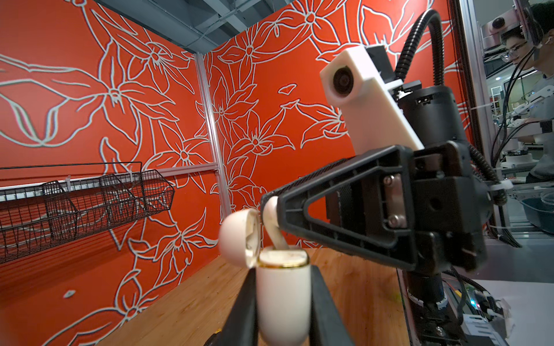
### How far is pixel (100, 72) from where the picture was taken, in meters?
0.613

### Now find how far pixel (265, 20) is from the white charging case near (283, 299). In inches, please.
39.7

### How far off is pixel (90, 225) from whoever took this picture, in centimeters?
52.4

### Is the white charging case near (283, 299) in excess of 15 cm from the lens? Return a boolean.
False

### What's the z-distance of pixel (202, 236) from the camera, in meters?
0.876

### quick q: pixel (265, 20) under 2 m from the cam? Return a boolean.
True

